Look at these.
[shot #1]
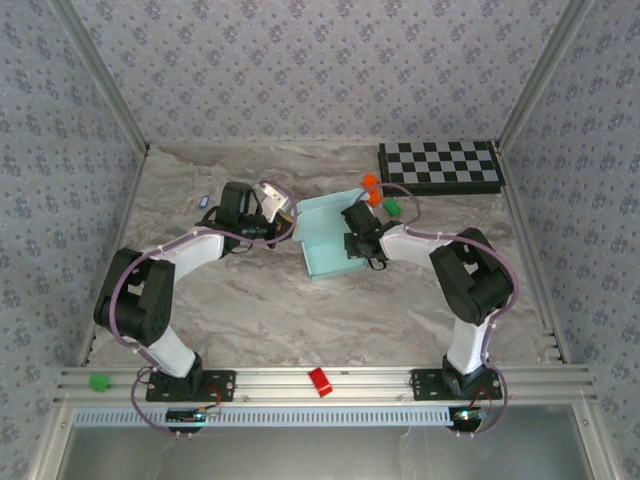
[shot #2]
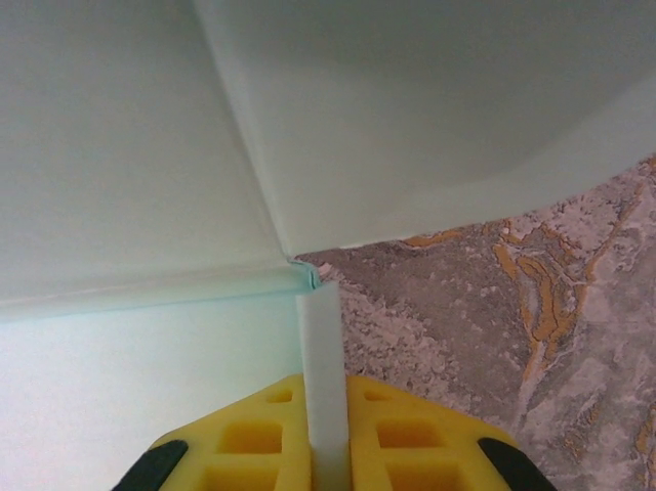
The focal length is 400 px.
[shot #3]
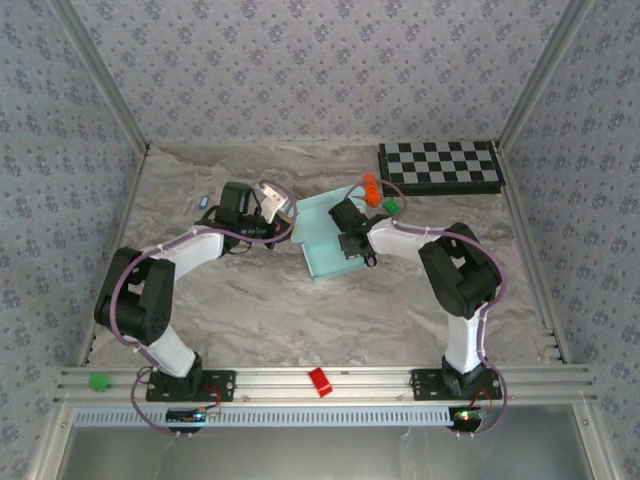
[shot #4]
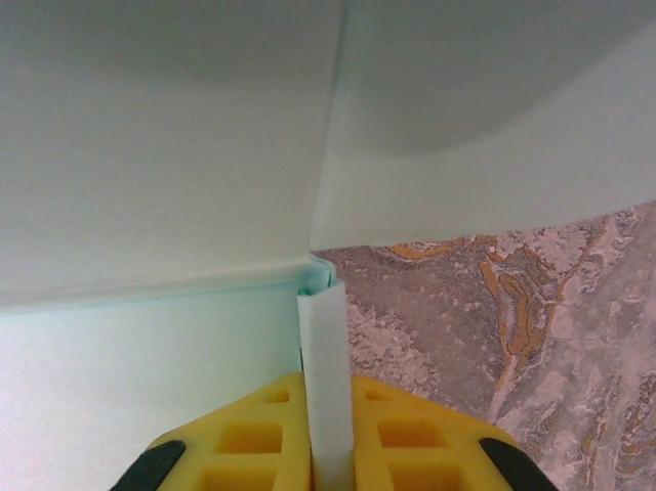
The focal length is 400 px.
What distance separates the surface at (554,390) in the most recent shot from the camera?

4.4 inches

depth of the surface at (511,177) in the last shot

4.2 inches

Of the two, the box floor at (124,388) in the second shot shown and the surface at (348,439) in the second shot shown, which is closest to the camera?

the surface at (348,439) in the second shot shown

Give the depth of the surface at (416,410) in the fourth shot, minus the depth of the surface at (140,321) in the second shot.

-1.3 inches

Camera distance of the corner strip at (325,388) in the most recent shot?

2.5 inches

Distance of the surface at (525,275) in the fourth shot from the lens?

4.3 inches

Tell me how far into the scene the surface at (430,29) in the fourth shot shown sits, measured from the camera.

4.1 inches

